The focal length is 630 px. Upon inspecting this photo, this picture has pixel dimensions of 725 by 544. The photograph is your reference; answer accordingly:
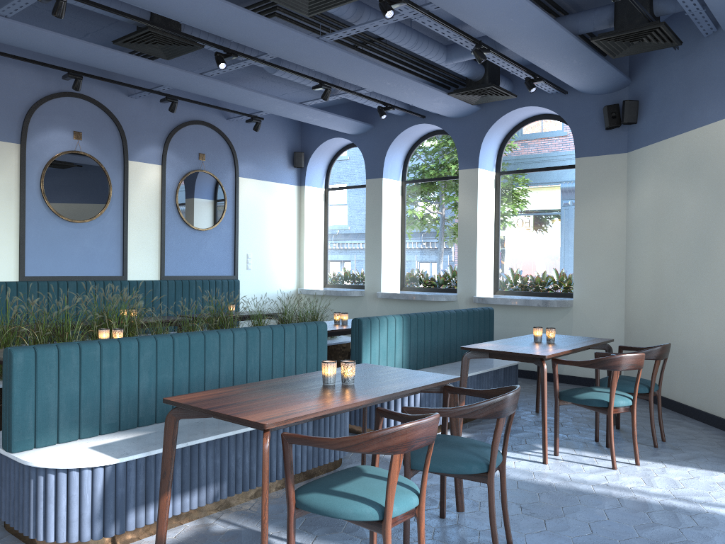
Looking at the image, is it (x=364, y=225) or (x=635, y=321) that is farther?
(x=364, y=225)

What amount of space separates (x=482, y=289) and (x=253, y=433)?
5.34 m

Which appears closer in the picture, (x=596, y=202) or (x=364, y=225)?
(x=596, y=202)

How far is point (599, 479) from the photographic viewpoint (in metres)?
4.08

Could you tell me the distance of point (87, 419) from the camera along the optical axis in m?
3.26

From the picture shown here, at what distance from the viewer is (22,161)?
7.00 meters

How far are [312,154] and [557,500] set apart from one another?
7.53m

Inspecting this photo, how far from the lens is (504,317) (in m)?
8.02

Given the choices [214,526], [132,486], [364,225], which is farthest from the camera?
[364,225]

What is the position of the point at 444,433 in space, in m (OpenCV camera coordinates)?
(0.45, 0.87, 3.40)

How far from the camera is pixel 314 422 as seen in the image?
398cm

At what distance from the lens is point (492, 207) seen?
8.58 meters

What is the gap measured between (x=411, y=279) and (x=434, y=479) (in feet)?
18.5

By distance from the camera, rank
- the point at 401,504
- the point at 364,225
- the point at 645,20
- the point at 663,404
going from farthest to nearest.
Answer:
the point at 364,225
the point at 663,404
the point at 645,20
the point at 401,504

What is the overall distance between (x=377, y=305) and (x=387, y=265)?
62cm

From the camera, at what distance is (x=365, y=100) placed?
8.30 meters

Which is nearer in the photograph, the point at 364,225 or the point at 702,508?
the point at 702,508

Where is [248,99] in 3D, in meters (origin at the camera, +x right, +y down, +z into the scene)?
(-1.40, -2.12, 7.71)

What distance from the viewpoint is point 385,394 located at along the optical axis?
2.99 metres

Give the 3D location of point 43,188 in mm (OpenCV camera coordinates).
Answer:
(-3647, -951, 7180)

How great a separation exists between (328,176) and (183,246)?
300 cm

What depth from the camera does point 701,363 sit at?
5.70 metres

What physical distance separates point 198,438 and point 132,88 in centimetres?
611
